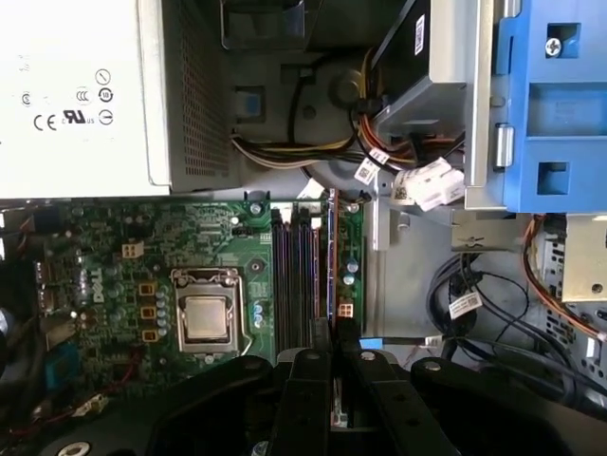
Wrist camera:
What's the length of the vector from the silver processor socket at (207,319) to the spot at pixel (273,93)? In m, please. 0.176m
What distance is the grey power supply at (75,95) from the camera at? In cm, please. 12.9cm
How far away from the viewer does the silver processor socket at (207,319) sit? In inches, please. 11.1in
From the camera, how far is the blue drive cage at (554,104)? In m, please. 0.125m
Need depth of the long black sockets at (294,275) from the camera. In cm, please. 27.6cm
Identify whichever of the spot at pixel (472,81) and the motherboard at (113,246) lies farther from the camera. the motherboard at (113,246)
